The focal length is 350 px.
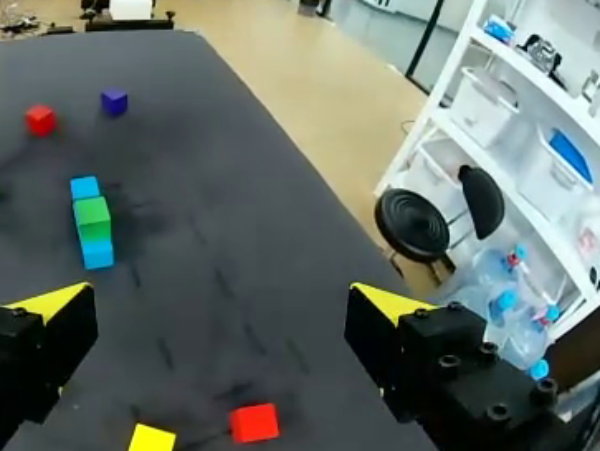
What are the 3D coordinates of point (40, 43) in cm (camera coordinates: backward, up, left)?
(-50.0, 36.4, 52.8)

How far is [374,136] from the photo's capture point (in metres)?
2.167

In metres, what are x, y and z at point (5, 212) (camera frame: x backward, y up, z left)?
(-0.288, 0.000, 0.322)

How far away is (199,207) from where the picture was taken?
0.404 meters

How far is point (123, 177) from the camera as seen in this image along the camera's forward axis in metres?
0.388

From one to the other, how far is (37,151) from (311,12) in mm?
3928

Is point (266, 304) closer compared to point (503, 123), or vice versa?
point (266, 304)

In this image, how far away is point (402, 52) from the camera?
10.076ft

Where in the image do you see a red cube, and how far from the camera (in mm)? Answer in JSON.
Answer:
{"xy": [253, 420], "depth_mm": 249}

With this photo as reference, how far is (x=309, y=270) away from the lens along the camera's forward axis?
1.330 ft

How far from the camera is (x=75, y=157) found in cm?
37.5

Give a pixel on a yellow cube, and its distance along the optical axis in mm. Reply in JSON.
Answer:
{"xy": [152, 445], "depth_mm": 205}

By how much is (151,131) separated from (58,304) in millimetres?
442

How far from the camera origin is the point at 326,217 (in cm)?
47.1

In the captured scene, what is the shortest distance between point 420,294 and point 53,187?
4.626ft

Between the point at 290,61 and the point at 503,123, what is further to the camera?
the point at 290,61

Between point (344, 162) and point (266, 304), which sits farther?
point (344, 162)

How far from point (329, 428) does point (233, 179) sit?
32.7 centimetres

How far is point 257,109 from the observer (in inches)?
22.90
